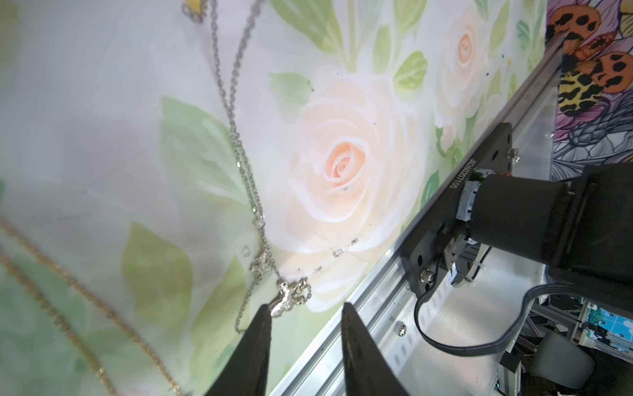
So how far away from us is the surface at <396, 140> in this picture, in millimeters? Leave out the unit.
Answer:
159
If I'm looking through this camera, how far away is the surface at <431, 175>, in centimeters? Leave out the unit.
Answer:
19.4
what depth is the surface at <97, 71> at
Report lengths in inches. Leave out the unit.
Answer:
2.6
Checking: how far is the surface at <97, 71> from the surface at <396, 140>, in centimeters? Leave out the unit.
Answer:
15.5
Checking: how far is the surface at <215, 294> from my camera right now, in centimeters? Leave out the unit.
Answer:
10.4
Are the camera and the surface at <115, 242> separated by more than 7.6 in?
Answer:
no
